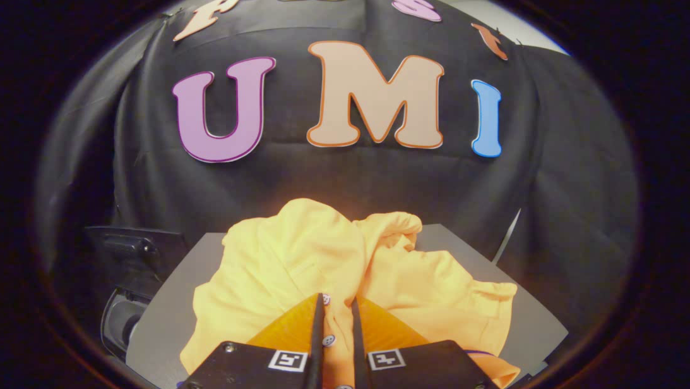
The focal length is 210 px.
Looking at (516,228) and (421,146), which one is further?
(516,228)

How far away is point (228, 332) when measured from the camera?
0.085 m

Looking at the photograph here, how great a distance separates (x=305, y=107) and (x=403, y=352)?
47.4 centimetres

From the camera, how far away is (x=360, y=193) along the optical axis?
0.499 m

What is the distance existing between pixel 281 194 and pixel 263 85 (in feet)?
1.001

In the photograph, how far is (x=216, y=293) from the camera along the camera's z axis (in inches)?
4.69

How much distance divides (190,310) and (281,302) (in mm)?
93

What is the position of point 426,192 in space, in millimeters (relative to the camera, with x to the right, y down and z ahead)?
(216, -9, 523)

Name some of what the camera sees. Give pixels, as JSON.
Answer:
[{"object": "crumpled yellow shirt", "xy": [286, 264]}, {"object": "grey table", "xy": [163, 321]}, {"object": "dark washing machine", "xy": [122, 276]}]

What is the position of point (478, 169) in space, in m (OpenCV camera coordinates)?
(0.398, -0.097, 0.523)

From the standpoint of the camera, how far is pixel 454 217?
56.8 cm

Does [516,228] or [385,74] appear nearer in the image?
[385,74]

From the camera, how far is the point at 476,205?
0.566 m

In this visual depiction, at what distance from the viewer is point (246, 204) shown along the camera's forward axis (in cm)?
47.8

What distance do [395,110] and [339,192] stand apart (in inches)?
10.25

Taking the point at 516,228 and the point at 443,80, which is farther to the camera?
the point at 516,228

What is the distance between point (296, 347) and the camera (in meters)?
0.065

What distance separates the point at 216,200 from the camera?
46.5cm
